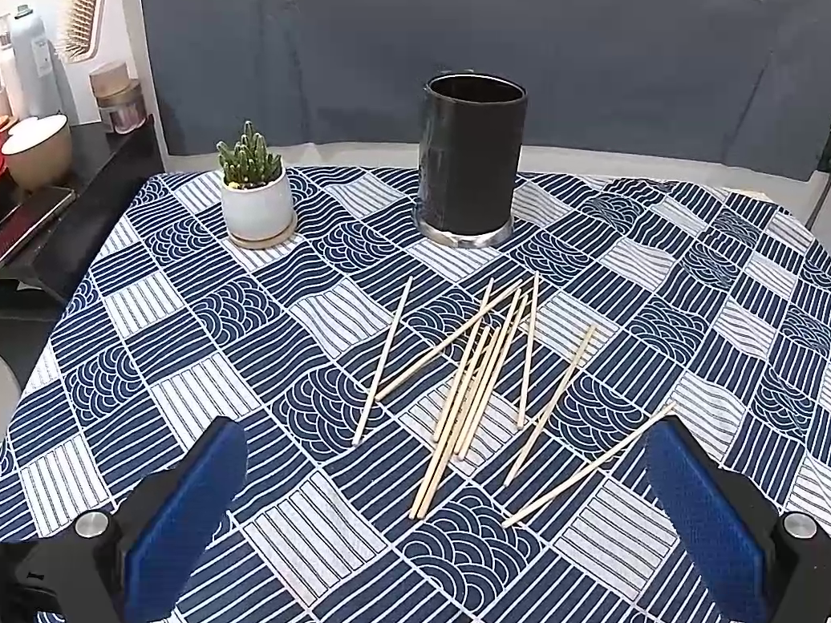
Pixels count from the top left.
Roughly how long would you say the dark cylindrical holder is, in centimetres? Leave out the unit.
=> 19.0
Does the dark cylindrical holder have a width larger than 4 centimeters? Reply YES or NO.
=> YES
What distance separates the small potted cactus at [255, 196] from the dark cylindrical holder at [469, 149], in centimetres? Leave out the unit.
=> 21.5
